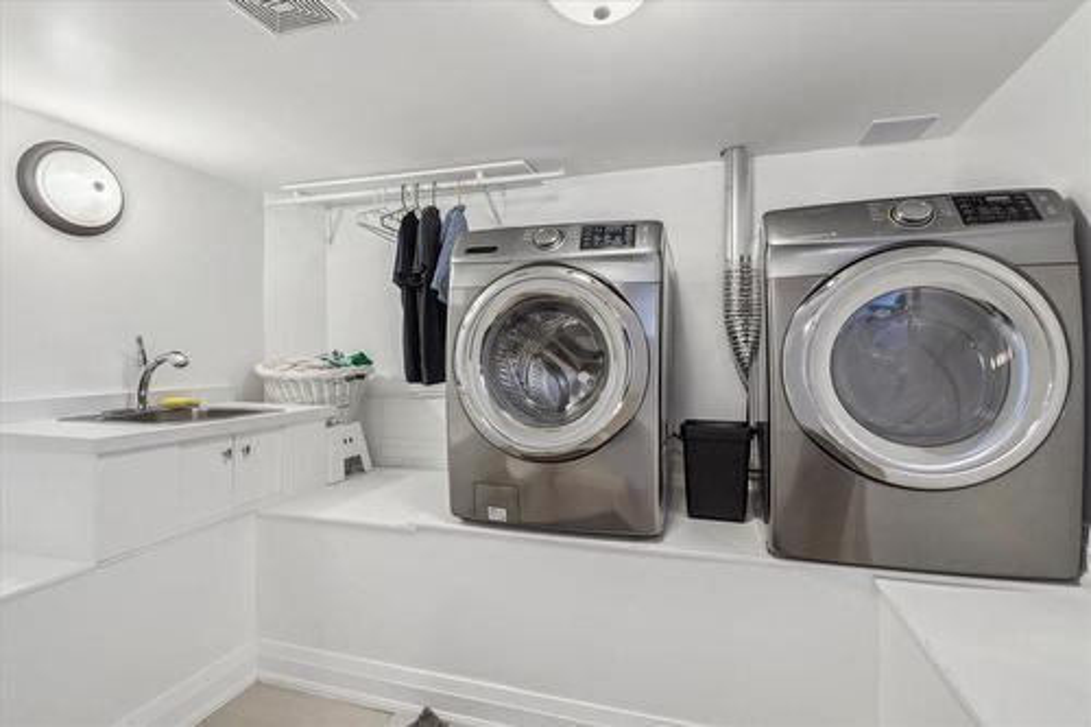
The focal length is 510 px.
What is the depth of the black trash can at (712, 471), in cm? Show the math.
Edge pixels: (716, 420), (716, 520)
Physical span ≈ 36.8 cm
Span in pixels = 520 − 420 = 100 px
Distance from the camera = focal length × physical span ÷ span in pixels = 510 × 36.8 ÷ 100 = 187.7 cm
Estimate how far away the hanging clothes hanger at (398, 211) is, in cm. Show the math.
Edge pixels: (409, 186), (384, 227)
Physical span ≈ 26.5 cm
Span in pixels = √((409 − 384)² + (227 − 186)²) = 48 px
Distance from the camera = focal length × physical span ÷ span in pixels = 510 × 26.5 ÷ 48 = 281.6 cm
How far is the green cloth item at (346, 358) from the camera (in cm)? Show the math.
Edge pixels: (320, 358), (373, 361)
Physical span ≈ 28.6 cm
Span in pixels = √((373 − 320)² + (361 − 358)²) = 53 px
Distance from the camera = focal length × physical span ÷ span in pixels = 510 × 28.6 ÷ 53 = 275.2 cm
